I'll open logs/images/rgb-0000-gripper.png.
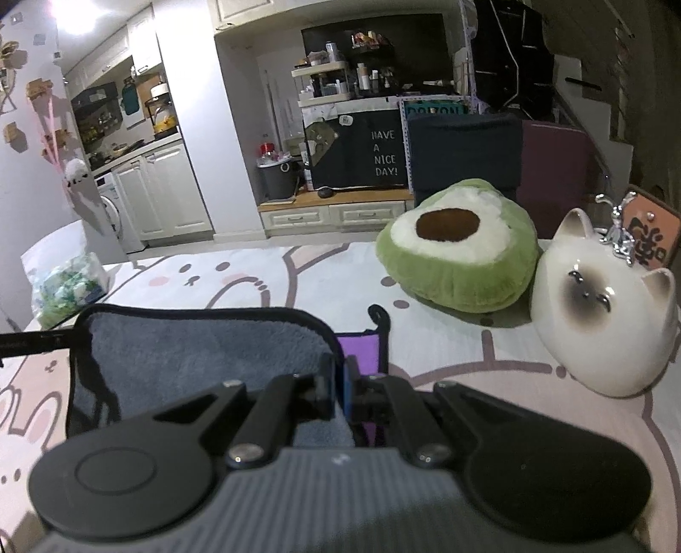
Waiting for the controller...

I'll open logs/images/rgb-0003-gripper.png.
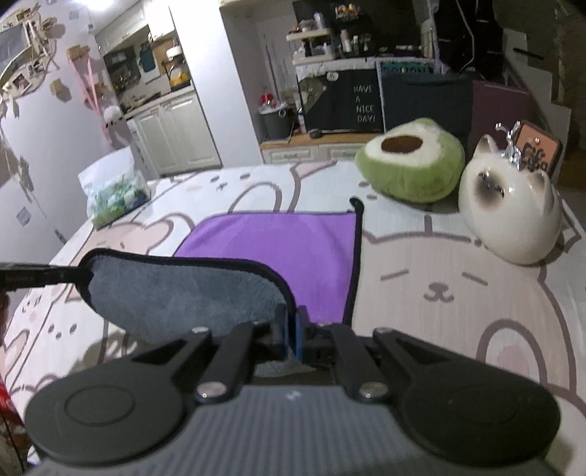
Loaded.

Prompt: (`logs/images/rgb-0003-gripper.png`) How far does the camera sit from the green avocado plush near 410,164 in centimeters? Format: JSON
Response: {"result_cm": 33.5}

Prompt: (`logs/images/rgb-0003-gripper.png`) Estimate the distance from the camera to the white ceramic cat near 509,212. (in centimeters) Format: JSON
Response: {"result_cm": 23.8}

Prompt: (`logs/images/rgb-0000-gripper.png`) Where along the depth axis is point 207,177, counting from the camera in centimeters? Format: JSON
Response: {"result_cm": 198.9}

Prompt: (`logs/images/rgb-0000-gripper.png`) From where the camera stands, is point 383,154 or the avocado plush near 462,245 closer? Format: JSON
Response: {"result": "avocado plush near 462,245"}

